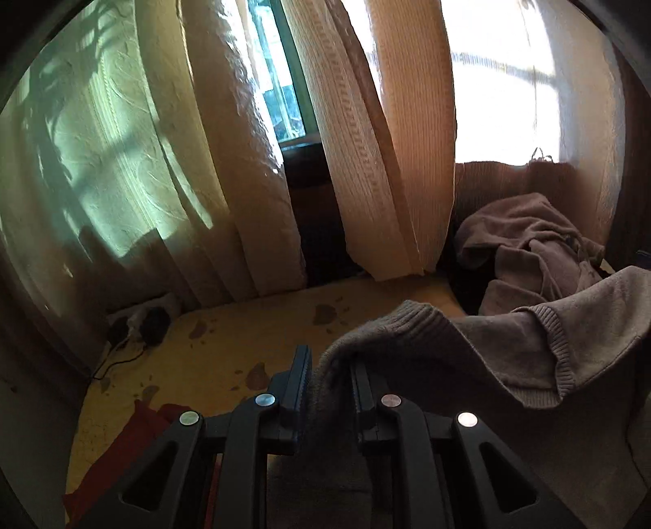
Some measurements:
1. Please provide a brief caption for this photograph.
Gripper handling a garment near a window
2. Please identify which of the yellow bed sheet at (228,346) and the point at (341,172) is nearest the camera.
The point at (341,172), it seems.
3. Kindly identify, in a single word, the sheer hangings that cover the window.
Curtains
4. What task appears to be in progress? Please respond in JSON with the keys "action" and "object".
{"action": "handling", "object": "greyish-brown knitted garment"}
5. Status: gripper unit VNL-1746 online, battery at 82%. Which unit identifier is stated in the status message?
The stated unit identifier is VNL-1746.
